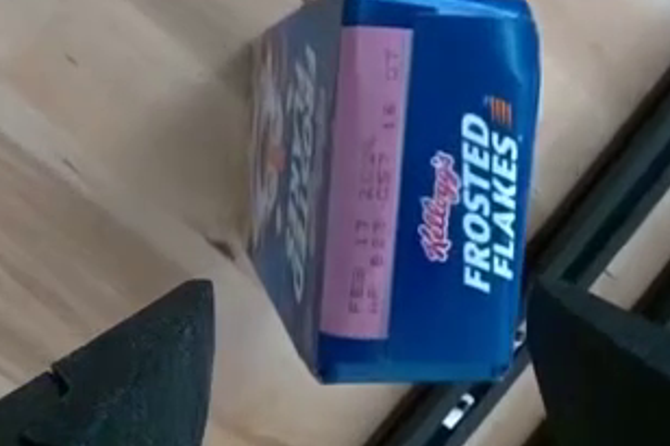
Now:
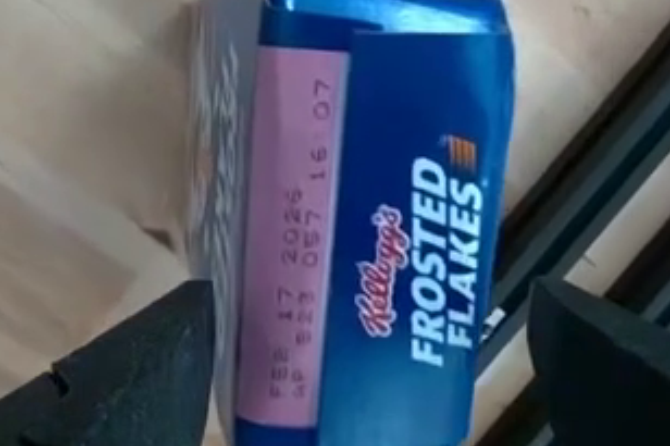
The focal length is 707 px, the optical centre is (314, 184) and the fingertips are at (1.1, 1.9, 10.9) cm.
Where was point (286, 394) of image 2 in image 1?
[362, 310]
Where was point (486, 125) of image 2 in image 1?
[519, 90]
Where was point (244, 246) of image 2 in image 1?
[327, 192]
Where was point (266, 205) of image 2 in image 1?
[346, 153]
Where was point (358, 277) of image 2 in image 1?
[420, 210]
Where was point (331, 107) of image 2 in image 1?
[399, 71]
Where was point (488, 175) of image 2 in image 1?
[522, 132]
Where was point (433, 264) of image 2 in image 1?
[480, 203]
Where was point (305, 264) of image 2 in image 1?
[378, 198]
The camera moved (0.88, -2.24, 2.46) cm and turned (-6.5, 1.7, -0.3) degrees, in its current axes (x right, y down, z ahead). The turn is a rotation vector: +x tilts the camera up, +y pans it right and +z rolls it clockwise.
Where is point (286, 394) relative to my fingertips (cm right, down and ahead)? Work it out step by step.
Same point in image 1: (362, 310)
Lens distortion: small
Corrected for the turn = (362, 310) rotated by (6.5, -1.7, 0.3) degrees = (340, 229)
Disparity in y = 229 − 394 = -165 px
Pixels from centre = 229 − 184 = 45 px
Depth = (focal length × move down − pixels from centre × move ahead) ÷ disparity = (707 × (-2.24) − 45 × 2.46) ÷ (-165) = (-1583.68 − 110.7) ÷ (-165) = -1694.38 ÷ (-165) = 10.3 cm
Right of the camera = (x − centre x) × depth ÷ focal length = (286 − 314) × 10.3 ÷ 707 = -0.4 cm
Down from the camera = (y − centre y) × depth ÷ focal length = (394 − 184) × 10.3 ÷ 707 = 3.1 cm
From the fingertips = (right, down, depth) − fingertips = (-0.4, 3.1, 10.3) − (1.1, 1.9, 10.9) = (-1.5, 1.2, -0.6) cm
Between the fingers? yes
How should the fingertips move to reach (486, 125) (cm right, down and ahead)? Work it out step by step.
Same point in image 1: (519, 90)
Lens distortion: small
Corrected for the turn = (519, 90) rotated by (6.5, -1.7, 0.3) degrees = (501, 9)
Disparity in y = 9 − 125 = -116 px
Pixels from centre = 9 − 184 = -175 px
Depth = (focal length × move down − pixels from centre × move ahead) ÷ disparity = (707 × (-2.24) − (-175) × 2.46) ÷ (-116) = (-1583.68 − (-430.5)) ÷ (-116) = -1153.18 ÷ (-116) = 9.9 cm
Right of the camera = (x − centre x) × depth ÷ focal length = (486 − 314) × 9.9 ÷ 707 = 2.4 cm
Down from the camera = (y − centre y) × depth ÷ focal length = (125 − 184) × 9.9 ÷ 707 = -0.8 cm
From the fingertips = (right, down, depth) − fingertips = (2.4, -0.8, 9.9) − (1.1, 1.9, 10.9) = (1.3, -2.7, -1.0) cm
Between the fingers? no
